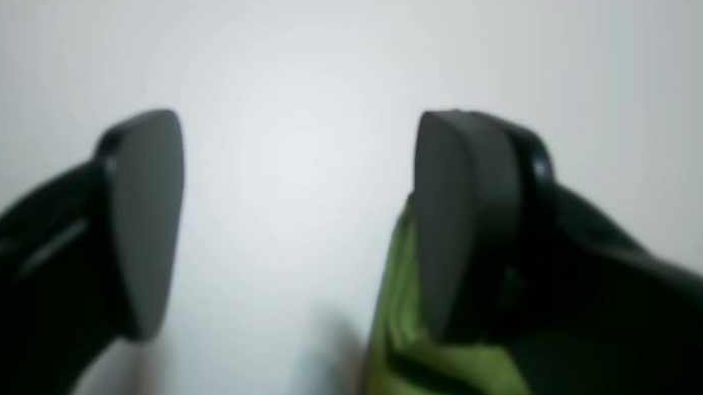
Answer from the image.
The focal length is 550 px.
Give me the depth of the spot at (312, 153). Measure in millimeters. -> I'd say 201 millimeters.
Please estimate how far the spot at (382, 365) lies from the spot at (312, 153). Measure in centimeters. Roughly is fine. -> ~8 centimeters
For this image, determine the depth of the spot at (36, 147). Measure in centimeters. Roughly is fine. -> Looks like 18 centimeters.
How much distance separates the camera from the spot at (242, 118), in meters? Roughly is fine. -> About 0.20 meters from the camera.
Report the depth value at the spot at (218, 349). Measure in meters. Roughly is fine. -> About 0.17 meters.
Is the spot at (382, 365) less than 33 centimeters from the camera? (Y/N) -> Y.
